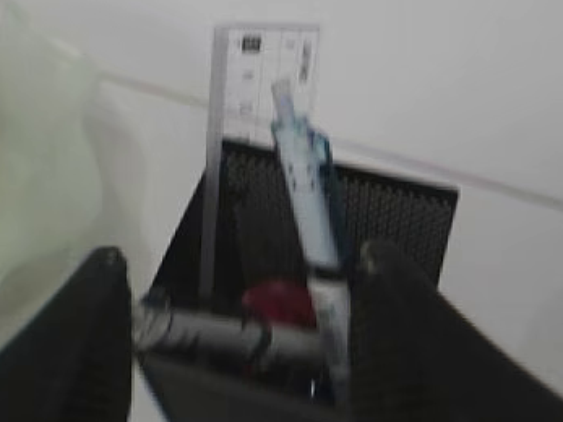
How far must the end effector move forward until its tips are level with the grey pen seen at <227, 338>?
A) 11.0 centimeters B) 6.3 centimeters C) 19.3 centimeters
B) 6.3 centimeters

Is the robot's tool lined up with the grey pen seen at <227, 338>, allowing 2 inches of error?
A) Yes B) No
B) No

